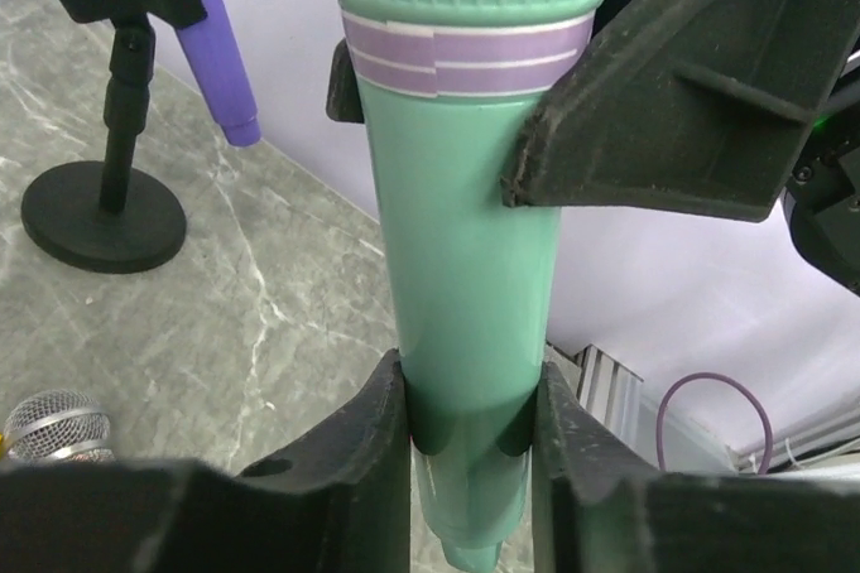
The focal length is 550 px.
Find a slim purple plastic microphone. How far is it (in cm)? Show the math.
Location: (206, 38)
Endpoints: (197, 80), (242, 66)
Span in the image = √((242 − 197)² + (80 − 66)²) = 47 px
Real span ≈ 3.0 cm
Distance = focal length × real span / span in the image = 550 × 3.0 / 47 = 35.1 cm
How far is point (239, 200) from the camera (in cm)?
53.7
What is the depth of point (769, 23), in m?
0.10
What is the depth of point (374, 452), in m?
0.08
